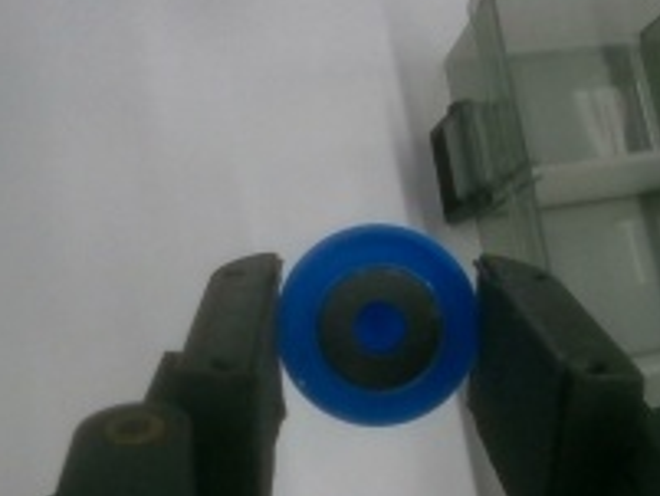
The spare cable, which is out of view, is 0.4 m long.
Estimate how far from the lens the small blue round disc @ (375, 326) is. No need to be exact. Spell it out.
nine centimetres

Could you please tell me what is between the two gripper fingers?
A round blue object

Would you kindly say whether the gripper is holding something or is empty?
The gripper is holding something between its fingers.

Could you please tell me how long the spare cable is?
The spare cable is 0.4 m long.

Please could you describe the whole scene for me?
Two dark gripper fingers reach in from the bottom of the view with a round blue item between them, marked by a dark ring and a blue centre. Behind them is a plain whitish surface, and a see-through grey container with dividers sits at the right edge. The picture is slightly blurry.

